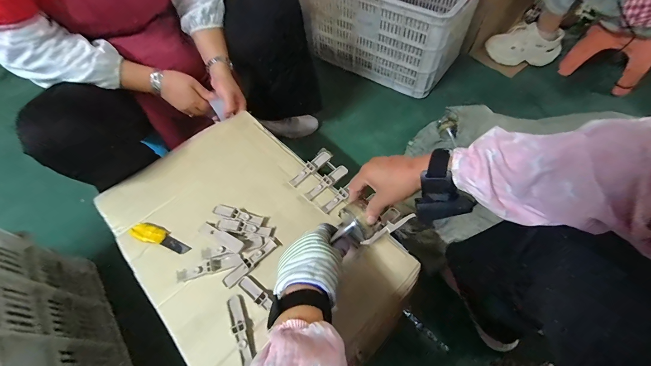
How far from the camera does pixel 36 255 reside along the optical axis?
0.604 m

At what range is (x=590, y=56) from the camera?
1.037 meters

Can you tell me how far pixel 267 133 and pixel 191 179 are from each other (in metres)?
0.181

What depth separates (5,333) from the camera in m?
0.440

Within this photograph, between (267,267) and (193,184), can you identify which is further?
(193,184)

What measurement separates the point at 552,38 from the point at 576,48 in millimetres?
89

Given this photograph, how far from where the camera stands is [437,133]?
939 millimetres

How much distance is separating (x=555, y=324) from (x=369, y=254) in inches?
16.31

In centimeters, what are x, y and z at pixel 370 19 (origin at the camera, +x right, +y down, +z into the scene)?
(14.9, -53.7, 93.2)

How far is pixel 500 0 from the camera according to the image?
1.017 meters

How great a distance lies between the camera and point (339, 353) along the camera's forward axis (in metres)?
0.253

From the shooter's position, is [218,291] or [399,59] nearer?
[218,291]

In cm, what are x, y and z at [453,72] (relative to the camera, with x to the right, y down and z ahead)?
(50.6, -43.6, 112.5)

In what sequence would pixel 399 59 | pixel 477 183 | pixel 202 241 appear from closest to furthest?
pixel 477 183 → pixel 202 241 → pixel 399 59

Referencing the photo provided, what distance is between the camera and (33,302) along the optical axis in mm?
523

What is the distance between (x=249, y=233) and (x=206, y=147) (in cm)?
23.1

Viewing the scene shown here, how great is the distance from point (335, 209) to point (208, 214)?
9.06 inches

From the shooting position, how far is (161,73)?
0.597 meters

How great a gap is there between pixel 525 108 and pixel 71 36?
1.433m

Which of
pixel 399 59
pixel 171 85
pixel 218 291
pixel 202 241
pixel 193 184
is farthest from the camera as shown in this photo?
pixel 399 59

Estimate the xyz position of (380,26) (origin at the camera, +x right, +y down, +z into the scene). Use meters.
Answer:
(0.179, -0.512, 0.933)

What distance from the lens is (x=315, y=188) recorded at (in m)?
0.529
